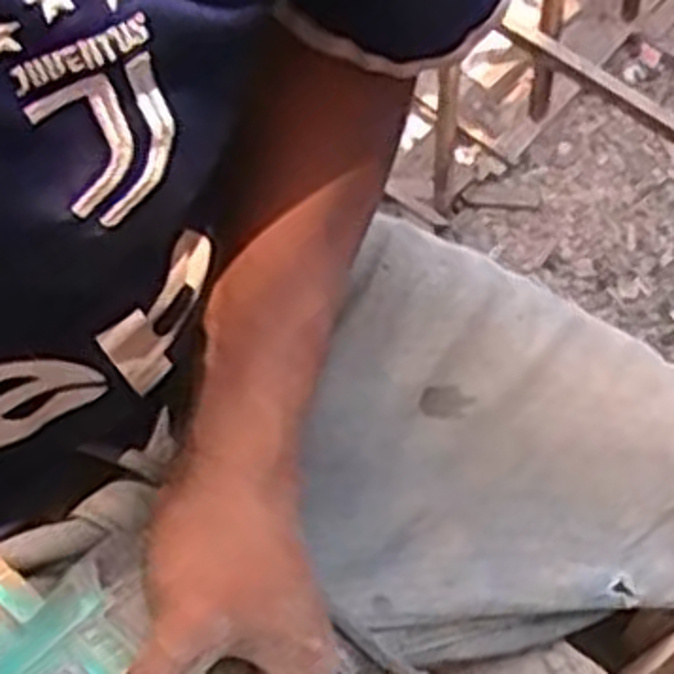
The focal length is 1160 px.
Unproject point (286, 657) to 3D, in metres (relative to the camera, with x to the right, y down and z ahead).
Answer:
(-0.019, 0.118, 0.420)

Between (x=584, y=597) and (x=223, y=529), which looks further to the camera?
(x=584, y=597)

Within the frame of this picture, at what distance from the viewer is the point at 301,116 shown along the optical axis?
436mm

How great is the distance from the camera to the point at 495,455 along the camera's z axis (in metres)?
0.542

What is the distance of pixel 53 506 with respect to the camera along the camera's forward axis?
0.477m

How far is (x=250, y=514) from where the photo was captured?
418 millimetres

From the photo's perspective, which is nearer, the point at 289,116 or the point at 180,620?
the point at 180,620

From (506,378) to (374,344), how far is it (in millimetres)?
67

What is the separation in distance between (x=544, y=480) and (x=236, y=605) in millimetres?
201

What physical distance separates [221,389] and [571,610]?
0.702ft

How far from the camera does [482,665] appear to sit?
1.887 feet

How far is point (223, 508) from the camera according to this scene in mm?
416

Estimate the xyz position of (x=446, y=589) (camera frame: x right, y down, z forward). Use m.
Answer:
(0.051, 0.118, 0.531)

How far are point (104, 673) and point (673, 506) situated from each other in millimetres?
299

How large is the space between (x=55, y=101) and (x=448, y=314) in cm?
31.6

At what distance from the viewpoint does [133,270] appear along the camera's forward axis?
34.3 centimetres

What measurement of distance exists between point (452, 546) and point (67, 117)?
325mm

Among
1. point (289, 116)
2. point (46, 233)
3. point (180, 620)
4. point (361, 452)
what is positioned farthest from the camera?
point (361, 452)

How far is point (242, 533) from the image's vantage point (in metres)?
0.414

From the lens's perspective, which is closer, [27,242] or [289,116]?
[27,242]

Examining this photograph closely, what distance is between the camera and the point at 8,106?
25.8 cm

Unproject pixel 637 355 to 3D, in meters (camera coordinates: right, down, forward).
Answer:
(0.158, 0.010, 0.603)

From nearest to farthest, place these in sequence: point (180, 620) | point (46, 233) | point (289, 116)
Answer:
point (46, 233), point (180, 620), point (289, 116)
